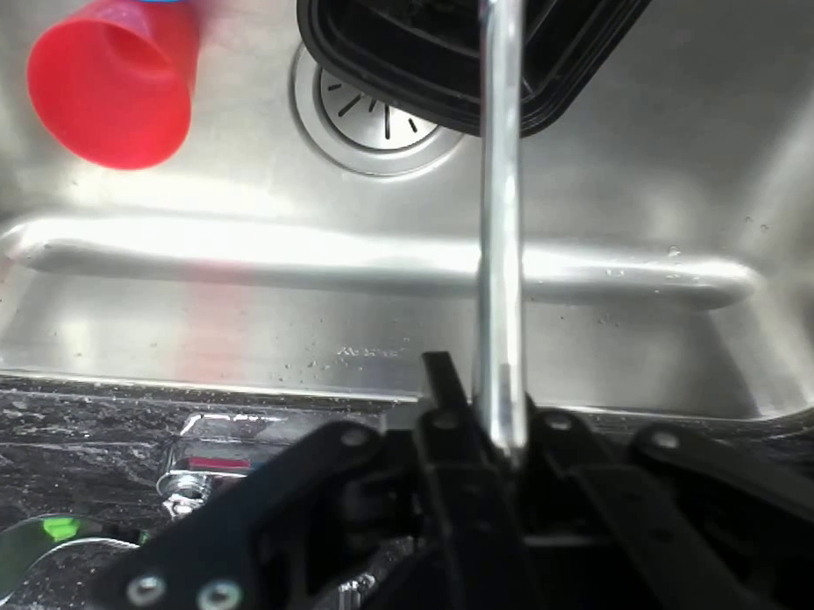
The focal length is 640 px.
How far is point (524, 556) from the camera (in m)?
0.082
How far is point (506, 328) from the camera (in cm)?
13.7
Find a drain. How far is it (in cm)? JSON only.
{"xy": [371, 124], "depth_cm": 41.0}
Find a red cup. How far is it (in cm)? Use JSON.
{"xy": [117, 97], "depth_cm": 31.9}
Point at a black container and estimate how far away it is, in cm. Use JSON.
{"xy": [432, 88], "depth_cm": 33.9}
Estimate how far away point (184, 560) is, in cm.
8.8
